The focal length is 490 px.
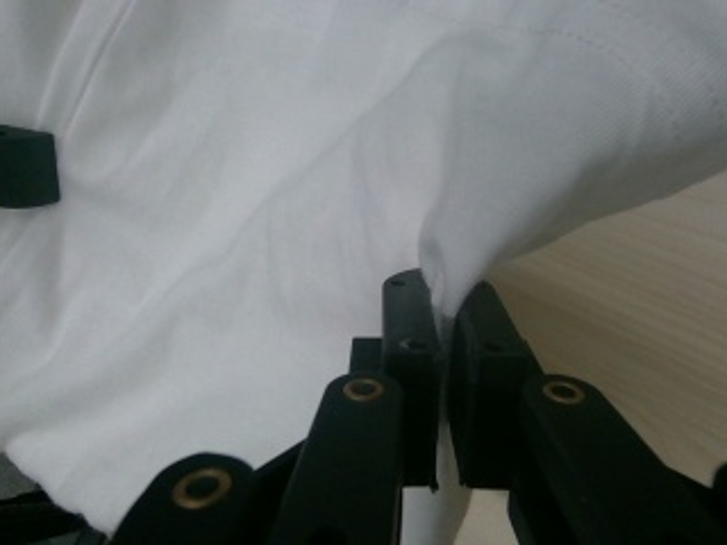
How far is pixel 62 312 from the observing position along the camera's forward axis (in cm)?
16.6

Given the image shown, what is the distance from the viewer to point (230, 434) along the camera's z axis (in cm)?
12.9

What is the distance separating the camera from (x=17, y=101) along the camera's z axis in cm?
14.2

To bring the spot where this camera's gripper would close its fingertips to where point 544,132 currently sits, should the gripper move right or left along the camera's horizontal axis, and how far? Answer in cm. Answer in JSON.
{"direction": "right", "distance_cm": 1.9}

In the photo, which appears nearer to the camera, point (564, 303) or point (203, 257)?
point (203, 257)

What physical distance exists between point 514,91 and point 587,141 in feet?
0.057

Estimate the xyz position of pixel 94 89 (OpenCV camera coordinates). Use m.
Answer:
(-0.076, -0.051, 0.141)

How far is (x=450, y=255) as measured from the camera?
0.092 m

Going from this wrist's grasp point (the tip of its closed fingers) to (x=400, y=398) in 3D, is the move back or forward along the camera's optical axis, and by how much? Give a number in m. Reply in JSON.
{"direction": "back", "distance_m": 0.045}

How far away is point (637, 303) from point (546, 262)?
0.049 meters

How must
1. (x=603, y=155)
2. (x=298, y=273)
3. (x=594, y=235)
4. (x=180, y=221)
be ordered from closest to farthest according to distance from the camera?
(x=603, y=155)
(x=298, y=273)
(x=180, y=221)
(x=594, y=235)

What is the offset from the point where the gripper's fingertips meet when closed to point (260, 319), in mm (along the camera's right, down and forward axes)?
(-41, 4, 22)

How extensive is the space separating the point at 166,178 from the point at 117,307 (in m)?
0.044

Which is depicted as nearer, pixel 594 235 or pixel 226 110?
pixel 226 110

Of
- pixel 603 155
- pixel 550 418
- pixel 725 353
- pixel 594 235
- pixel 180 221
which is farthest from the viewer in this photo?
pixel 594 235

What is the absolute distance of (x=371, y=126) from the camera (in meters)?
0.120

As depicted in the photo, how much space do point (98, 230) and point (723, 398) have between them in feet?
0.869

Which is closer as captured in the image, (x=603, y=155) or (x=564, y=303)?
(x=603, y=155)

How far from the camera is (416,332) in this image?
0.080m

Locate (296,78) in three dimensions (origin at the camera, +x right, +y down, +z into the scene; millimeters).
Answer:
(-18, -54, 137)

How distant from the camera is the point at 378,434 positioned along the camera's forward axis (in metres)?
0.060

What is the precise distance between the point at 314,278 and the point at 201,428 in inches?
2.05

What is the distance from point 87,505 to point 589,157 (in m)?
0.174

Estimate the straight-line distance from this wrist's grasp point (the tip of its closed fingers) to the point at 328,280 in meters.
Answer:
0.025

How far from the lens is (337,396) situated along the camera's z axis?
68 mm

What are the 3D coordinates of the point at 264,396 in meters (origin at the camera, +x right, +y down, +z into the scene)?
(-0.025, 0.032, 0.127)

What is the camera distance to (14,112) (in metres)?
0.144
